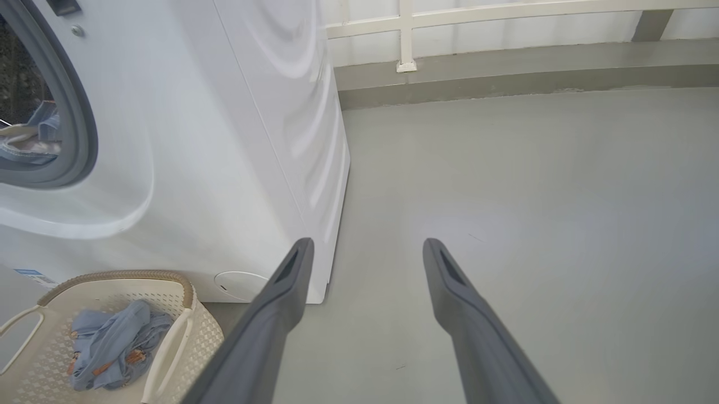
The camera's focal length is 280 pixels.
What distance is the spot at pixel x=616, y=272 from the camera at, in cm? Leave out the unit.
=> 41.4
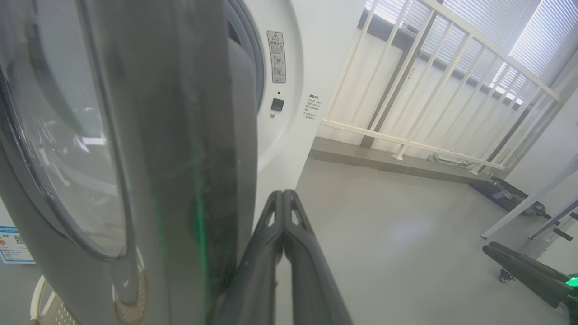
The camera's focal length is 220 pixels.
What distance is the spot at pixel x=431, y=275 from the camera at, in cm? Leave out the unit.
=> 77.4
